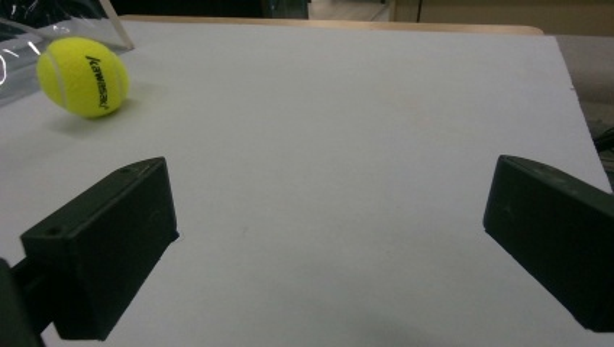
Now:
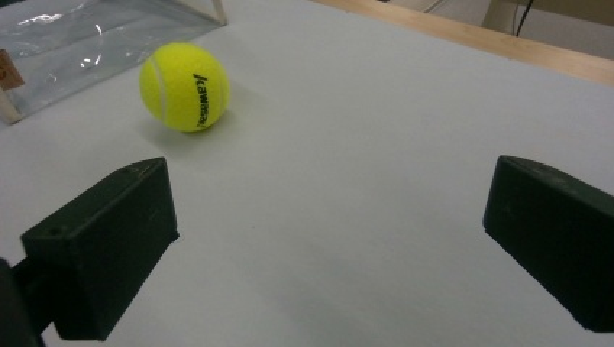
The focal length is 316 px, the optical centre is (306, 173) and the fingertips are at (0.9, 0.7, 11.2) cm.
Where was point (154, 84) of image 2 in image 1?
[48, 68]
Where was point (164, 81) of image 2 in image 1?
[58, 64]
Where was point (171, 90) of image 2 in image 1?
[65, 70]
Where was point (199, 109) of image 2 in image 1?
[96, 87]
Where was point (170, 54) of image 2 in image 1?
[61, 43]
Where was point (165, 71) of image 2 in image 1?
[58, 55]
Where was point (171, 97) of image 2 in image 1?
[67, 77]
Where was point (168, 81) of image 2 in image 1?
[62, 63]
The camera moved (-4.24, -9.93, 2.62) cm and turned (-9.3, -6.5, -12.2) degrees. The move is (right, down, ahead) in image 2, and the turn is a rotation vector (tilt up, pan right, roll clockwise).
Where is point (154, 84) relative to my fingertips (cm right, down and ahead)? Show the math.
In image 1: (48, 68)
Lens distortion: small
Corrected for the turn = (48, 68) rotated by (9.3, 6.5, 12.2) degrees = (117, -31)
Disparity in y = -31 - 84 = -115 px
Pixels from centre = -31 - 173 = -204 px
Depth = (focal length × move down - pixels from centre × move ahead) / disparity = (316 × (-9.93) - (-204) × 2.62) / (-115) = (-3137.88 - (-534.48)) / (-115) = -2603.4 / (-115) = 22.6 cm
Right of the camera = (x - centre x) × depth / focal length = (154 - 306) × 22.6 / 316 = -10.9 cm
Down from the camera = (y - centre y) × depth / focal length = (84 - 173) × 22.6 / 316 = -6.4 cm
From the fingertips = (right, down, depth) - fingertips = (-10.9, -6.4, 22.6) - (0.9, 0.7, 11.2) = (-11.8, -7.1, 11.4) cm
Between the fingers? no
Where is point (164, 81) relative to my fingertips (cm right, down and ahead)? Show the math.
In image 1: (58, 64)
Lens distortion: small
Corrected for the turn = (58, 64) rotated by (9.3, 6.5, 12.2) degrees = (127, -34)
Disparity in y = -34 - 81 = -115 px
Pixels from centre = -34 - 173 = -207 px
Depth = (focal length × move down - pixels from centre × move ahead) / disparity = (316 × (-9.93) - (-207) × 2.62) / (-115) = (-3137.88 - (-542.34)) / (-115) = -2595.54 / (-115) = 22.6 cm
Right of the camera = (x - centre x) × depth / focal length = (164 - 306) × 22.6 / 316 = -10.2 cm
Down from the camera = (y - centre y) × depth / focal length = (81 - 173) × 22.6 / 316 = -6.6 cm
From the fingertips = (right, down, depth) - fingertips = (-10.2, -6.6, 22.6) - (0.9, 0.7, 11.2) = (-11.1, -7.3, 11.4) cm
Between the fingers? no
